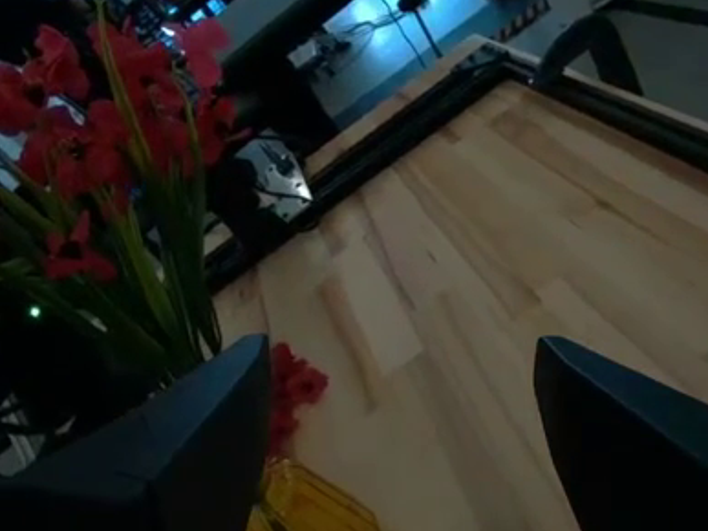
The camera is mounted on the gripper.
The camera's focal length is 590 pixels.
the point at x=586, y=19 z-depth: 23.9 inches.
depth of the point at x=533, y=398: 15.6 inches.
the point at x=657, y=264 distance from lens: 16.1 inches.
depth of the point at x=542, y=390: 4.1 inches.
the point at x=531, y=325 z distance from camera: 17.3 inches.
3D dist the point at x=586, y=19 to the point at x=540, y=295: 13.1 inches.
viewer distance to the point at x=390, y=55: 133.0 inches.
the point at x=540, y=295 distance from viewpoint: 17.8 inches.
